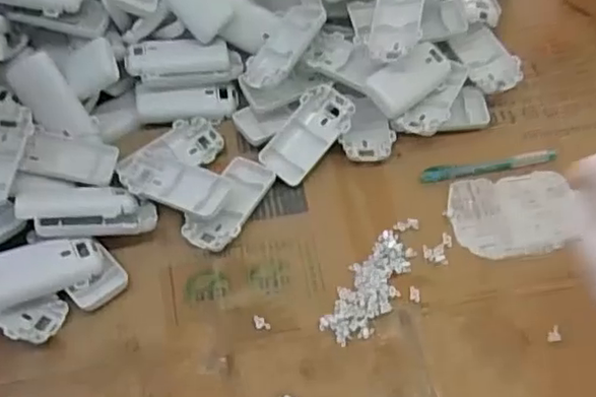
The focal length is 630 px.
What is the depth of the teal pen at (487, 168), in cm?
58.7
